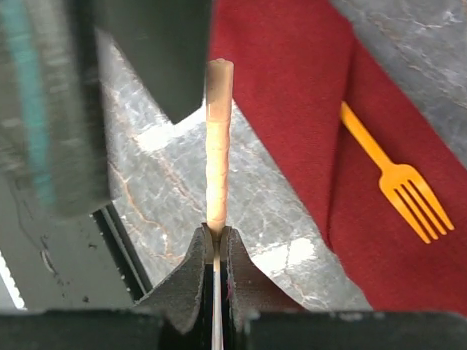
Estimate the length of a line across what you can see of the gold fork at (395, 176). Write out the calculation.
True span ≈ 9.2 cm
Opposite edges: (341, 111), (443, 234)
Apparent span = sqrt((443 - 341)^2 + (234 - 111)^2) = 160 px
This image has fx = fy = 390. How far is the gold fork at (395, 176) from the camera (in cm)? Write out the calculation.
Depth = focal length * true span / apparent span = 390 * 9.2 / 160 = 22.4 cm
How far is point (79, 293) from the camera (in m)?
0.355
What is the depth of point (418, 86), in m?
0.254
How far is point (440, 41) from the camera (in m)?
0.247
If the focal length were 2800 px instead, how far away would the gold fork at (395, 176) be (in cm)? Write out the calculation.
Depth = focal length * true span / apparent span = 2800 * 9.2 / 160 = 161.0 cm
